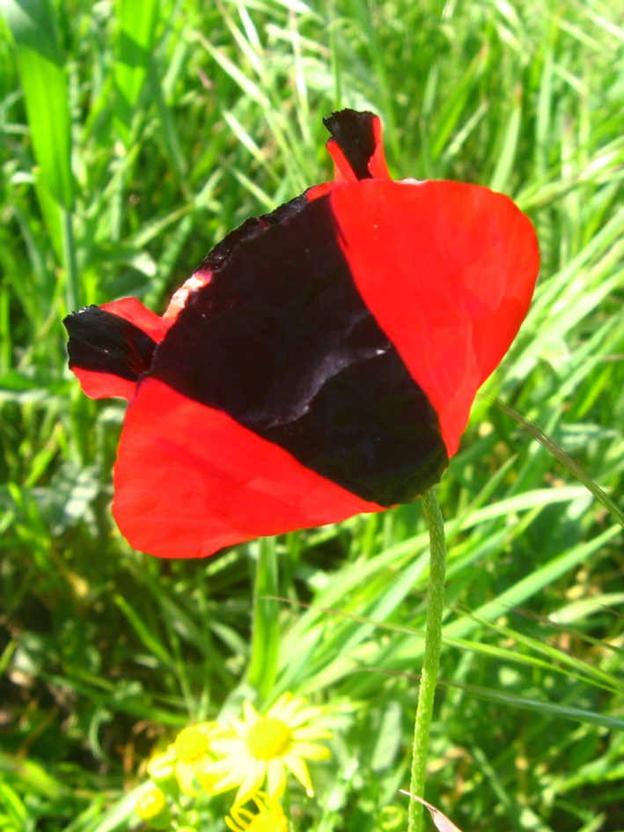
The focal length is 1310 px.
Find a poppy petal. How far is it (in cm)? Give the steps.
Location: (303, 357)
Edge pixels: (216, 249), (416, 495)
Span in the image = √((416 - 216)² + (495 - 249)²) = 317 px
Real span ≈ 4.1 cm
Distance from the camera = focal length × real span / span in the image = 1310 × 4.1 / 317 = 16.9 cm
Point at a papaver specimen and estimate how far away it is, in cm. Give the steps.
Location: (311, 357)
Edge pixels: (113, 501), (511, 205)
Span in the image = √((511 - 113)² + (501 - 205)²) = 496 px
Real span ≈ 6.5 cm
Distance from the camera = focal length × real span / span in the image = 1310 × 6.5 / 496 = 17.2 cm
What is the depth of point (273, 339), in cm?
17.0
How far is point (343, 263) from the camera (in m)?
0.17
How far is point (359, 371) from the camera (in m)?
0.17
